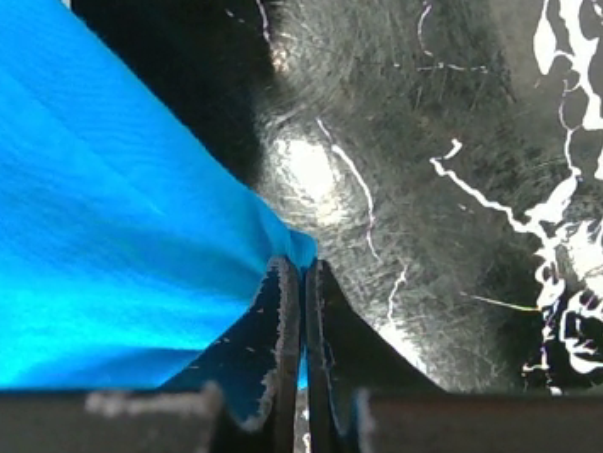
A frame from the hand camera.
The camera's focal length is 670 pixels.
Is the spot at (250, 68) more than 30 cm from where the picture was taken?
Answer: No
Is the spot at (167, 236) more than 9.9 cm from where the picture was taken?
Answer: Yes
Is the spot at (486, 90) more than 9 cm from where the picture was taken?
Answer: Yes
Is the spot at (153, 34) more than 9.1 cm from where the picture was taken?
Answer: Yes
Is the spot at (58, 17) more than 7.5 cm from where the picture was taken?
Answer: Yes
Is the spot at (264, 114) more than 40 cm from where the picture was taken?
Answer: No
